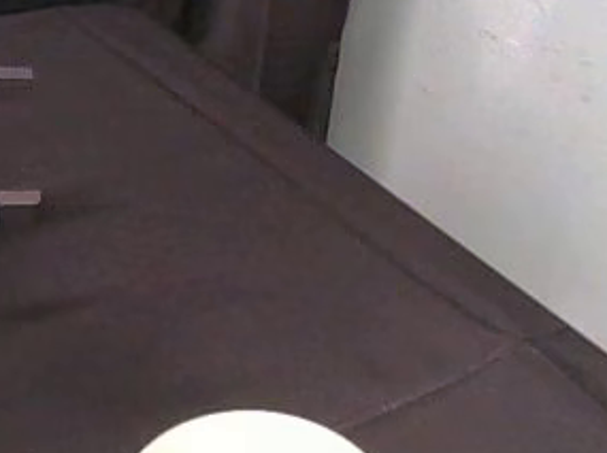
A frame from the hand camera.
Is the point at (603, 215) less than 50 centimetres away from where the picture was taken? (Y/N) N
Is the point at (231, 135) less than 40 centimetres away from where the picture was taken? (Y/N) N
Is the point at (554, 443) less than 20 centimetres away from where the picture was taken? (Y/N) N
